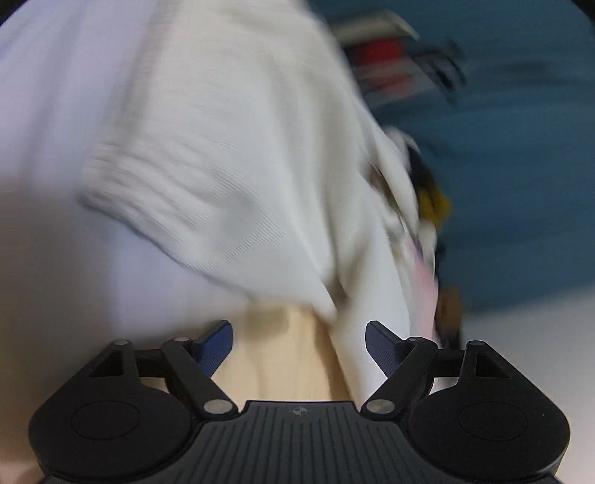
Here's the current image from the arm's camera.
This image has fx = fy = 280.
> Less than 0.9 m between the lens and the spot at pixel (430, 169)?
no
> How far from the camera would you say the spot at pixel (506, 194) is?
1.40 m
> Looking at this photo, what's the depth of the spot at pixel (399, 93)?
1.14 m
